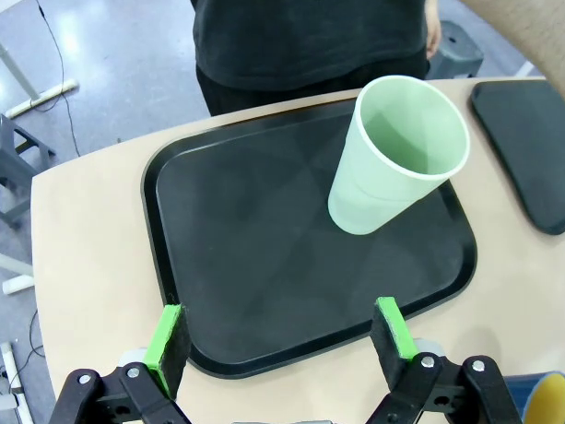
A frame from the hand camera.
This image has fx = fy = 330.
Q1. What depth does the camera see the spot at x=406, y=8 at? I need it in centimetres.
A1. 34.6 centimetres

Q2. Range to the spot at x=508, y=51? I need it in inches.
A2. 71.6 inches

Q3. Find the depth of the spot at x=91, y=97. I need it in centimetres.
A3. 142.5 centimetres

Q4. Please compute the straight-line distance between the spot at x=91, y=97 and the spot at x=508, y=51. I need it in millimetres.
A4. 2688 millimetres

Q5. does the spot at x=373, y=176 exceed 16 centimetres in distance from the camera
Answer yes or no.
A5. yes

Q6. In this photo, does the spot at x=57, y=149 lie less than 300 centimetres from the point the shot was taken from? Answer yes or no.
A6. yes

